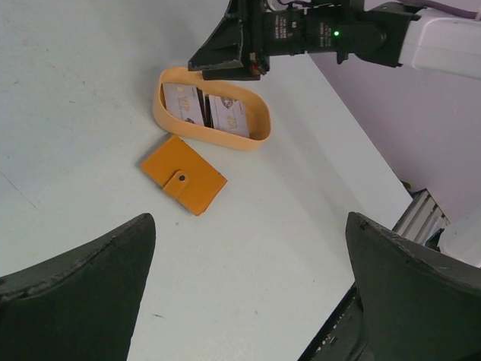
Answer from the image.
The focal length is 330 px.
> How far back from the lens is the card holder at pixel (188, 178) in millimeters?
454
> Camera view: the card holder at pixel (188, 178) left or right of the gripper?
left
